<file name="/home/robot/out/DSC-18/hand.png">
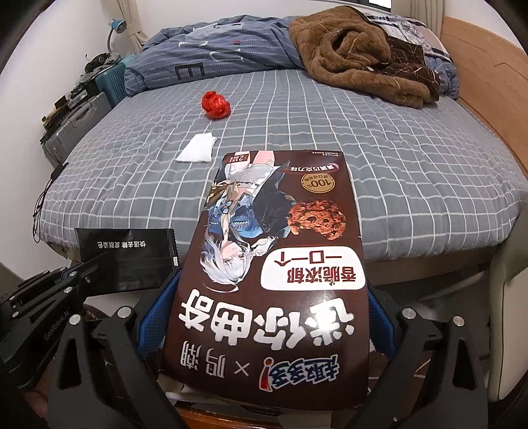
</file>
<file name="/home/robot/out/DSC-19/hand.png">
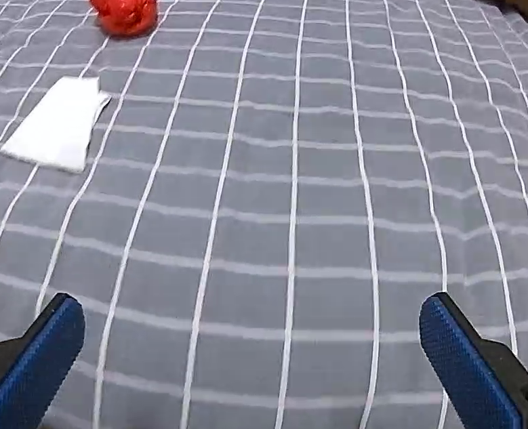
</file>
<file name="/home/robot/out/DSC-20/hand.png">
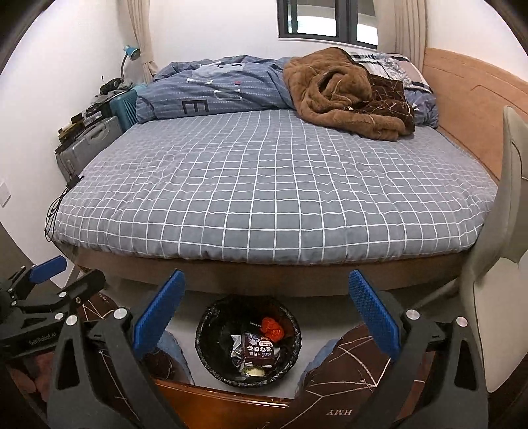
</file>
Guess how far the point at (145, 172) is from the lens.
Looks like 570 mm.

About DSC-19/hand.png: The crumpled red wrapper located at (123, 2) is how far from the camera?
Approximately 356 mm.

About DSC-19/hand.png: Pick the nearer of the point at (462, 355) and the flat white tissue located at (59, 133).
Closer: the point at (462, 355)

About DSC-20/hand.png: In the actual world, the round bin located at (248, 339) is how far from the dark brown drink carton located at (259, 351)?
About 53 mm apart.

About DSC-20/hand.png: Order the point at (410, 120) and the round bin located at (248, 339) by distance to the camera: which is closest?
The round bin located at (248, 339) is the nearer one.

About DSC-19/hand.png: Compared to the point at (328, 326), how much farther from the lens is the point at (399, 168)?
Looks like 73 mm.

